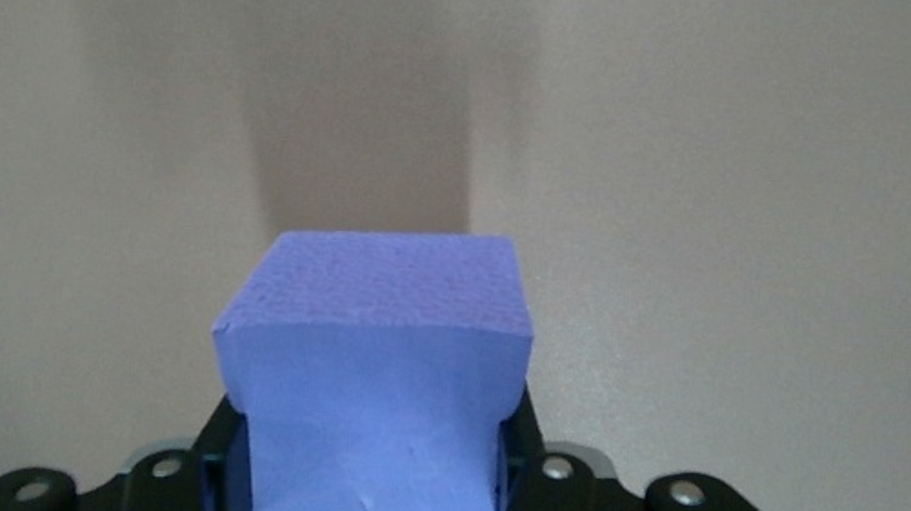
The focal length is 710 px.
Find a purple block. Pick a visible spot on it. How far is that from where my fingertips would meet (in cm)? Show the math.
Where the fingertips would meet: at (379, 432), depth ≈ 16.4 cm
Purple block: at (371, 350), depth ≈ 13.0 cm
Forward = object depth − fingertip depth = 13.0 − 16.4 = -3.4 cm
Right of the fingertips ≈ 0.1 cm
Down from the fingertips ≈ -2.8 cm
Total distance = √(forward² + right² + down²) = √((-3.4)² + 0.1² + (-2.8)²) = 4.4 cm
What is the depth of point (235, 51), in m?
0.231
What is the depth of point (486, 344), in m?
0.131
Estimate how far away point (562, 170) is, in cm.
23.2
